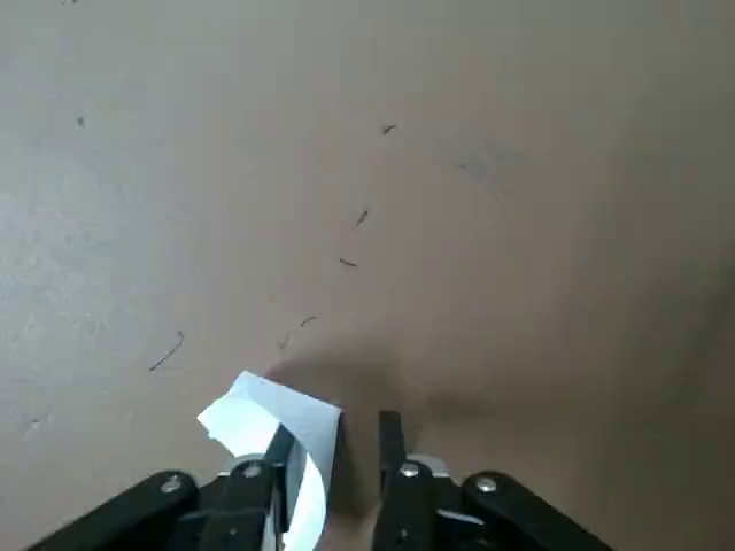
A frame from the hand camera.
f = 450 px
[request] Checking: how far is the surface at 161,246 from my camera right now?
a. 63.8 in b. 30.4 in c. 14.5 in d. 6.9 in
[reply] d. 6.9 in
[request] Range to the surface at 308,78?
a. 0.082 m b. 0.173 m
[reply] b. 0.173 m
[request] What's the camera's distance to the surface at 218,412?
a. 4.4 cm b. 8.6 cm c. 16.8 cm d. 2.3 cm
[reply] c. 16.8 cm
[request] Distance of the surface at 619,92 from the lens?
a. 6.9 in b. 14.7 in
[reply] a. 6.9 in
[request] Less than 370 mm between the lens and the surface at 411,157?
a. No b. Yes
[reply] b. Yes
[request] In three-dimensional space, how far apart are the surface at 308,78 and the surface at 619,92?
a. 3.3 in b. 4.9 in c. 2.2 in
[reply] b. 4.9 in
